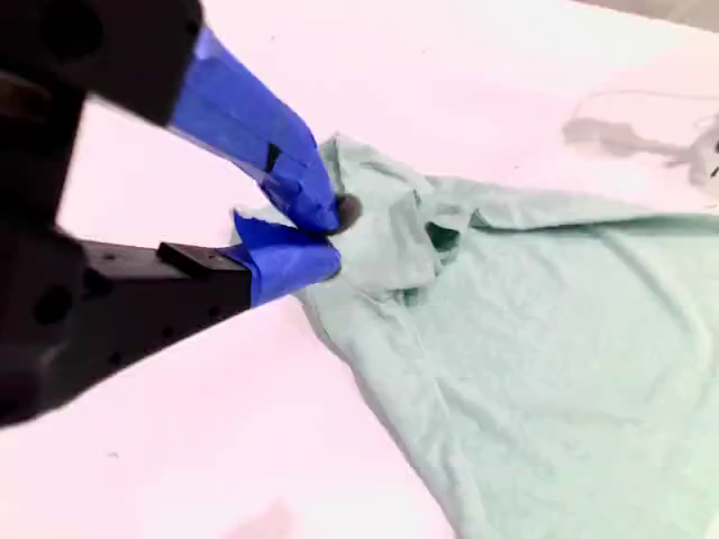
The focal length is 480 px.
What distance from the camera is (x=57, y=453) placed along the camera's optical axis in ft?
0.72

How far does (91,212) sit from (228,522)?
221 mm

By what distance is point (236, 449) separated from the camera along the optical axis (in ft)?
0.70

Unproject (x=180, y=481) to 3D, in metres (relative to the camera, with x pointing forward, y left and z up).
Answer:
(0.206, 0.085, -0.102)

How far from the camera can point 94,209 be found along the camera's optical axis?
1.009 feet

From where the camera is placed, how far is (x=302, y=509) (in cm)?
19.4

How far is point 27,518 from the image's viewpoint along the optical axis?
0.669 feet

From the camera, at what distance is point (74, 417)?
0.760 ft

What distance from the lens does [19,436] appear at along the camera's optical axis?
229 mm

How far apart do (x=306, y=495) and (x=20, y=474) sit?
0.13 metres

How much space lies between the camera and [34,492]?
8.30 inches

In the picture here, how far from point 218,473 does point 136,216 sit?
0.18m

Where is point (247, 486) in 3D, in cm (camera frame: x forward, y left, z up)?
(20.2, 5.6, -10.2)

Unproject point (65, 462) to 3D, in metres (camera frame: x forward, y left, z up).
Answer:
(0.218, 0.140, -0.098)

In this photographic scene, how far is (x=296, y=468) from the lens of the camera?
0.669 ft
